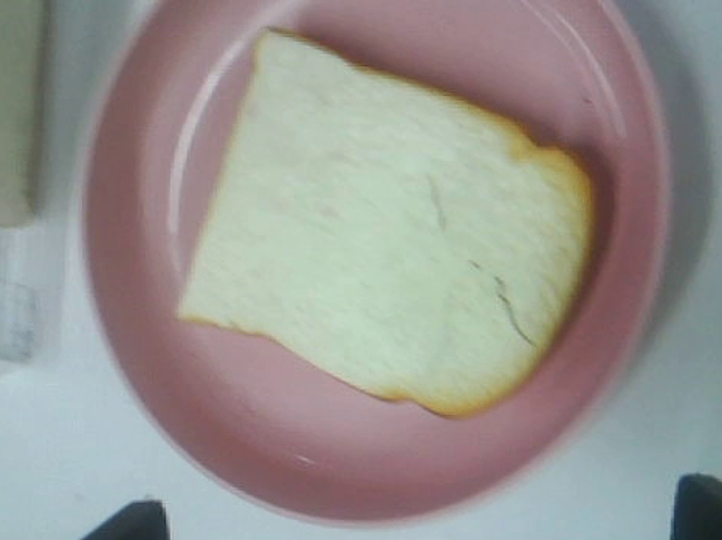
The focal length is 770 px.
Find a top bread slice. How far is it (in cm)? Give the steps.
Pixel: (394, 232)
Edge pixels: (221, 171), (570, 306)
Apparent size = √((570 − 221)² + (306 − 171)²) = 374 px
True size ≈ 12.4 cm
Depth = focal length × true size / apparent size = 770 × 12.4 / 374 = 25.5 cm
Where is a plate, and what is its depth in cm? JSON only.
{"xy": [301, 441], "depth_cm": 28.5}
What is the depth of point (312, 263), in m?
0.252
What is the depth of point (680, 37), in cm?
23.3
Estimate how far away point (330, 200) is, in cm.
24.6
